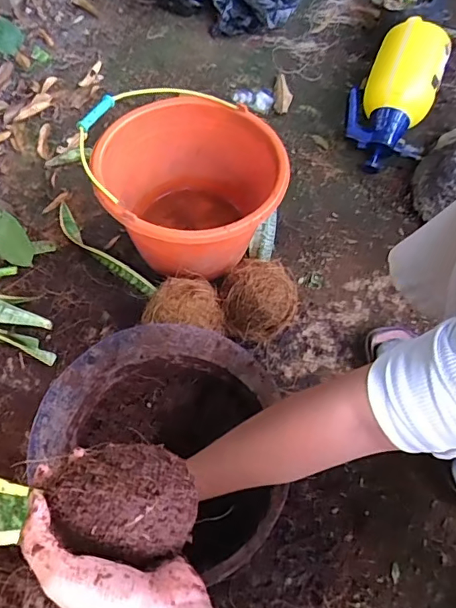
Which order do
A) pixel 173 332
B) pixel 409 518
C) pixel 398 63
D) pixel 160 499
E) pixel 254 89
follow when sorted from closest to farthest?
1. pixel 160 499
2. pixel 173 332
3. pixel 409 518
4. pixel 398 63
5. pixel 254 89

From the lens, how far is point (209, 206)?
88.3 cm

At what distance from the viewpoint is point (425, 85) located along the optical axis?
0.909m

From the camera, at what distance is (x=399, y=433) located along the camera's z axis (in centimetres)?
36.0

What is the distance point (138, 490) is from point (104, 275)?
0.577 metres

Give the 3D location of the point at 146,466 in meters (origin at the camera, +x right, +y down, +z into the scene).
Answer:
(-0.050, 0.100, 0.304)

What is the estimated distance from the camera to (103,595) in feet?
0.839

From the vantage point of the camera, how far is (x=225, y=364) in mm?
556

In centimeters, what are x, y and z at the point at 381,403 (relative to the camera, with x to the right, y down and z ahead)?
(10.8, 7.0, 35.7)

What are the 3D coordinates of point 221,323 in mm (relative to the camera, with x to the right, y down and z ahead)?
(-10, 28, 715)

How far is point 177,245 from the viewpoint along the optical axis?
66.4 centimetres

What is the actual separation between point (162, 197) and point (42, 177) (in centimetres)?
24.0

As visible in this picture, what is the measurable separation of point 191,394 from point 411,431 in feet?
1.006

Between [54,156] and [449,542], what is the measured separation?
0.894 meters

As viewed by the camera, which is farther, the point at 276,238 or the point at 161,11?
the point at 161,11

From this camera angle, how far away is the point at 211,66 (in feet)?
3.506

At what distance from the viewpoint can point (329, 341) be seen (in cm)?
77.8

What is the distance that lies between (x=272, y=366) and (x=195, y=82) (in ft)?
2.167

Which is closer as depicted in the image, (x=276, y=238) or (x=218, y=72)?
(x=276, y=238)

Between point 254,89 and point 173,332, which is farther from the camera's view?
point 254,89

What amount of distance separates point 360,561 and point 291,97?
2.778 feet

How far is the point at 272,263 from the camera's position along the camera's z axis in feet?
2.436

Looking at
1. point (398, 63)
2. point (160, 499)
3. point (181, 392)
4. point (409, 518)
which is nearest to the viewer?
point (160, 499)
